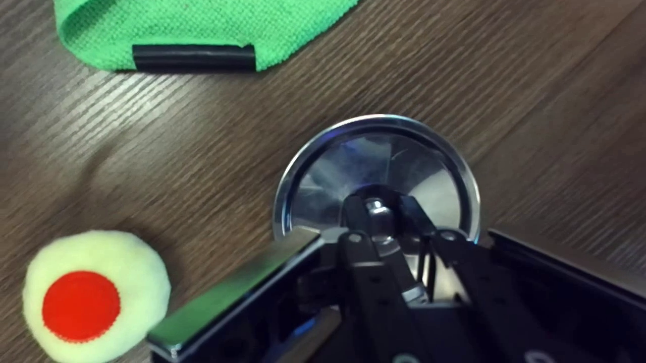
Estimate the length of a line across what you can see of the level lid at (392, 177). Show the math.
Actual span ≈ 9.5 cm
Endpoints: (282, 176), (475, 179)
Apparent span = √((475 - 282)² + (179 - 176)²) = 193 px
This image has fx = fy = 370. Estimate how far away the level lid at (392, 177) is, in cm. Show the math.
Depth = focal length × actual span / apparent span = 370 × 9.5 / 193 = 18.2 cm
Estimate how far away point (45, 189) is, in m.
0.166
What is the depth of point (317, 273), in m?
0.119
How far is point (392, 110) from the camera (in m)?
0.178
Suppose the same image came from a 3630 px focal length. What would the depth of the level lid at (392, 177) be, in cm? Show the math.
Depth = focal length × actual span / apparent span = 3630 × 9.5 / 193 = 178.7 cm
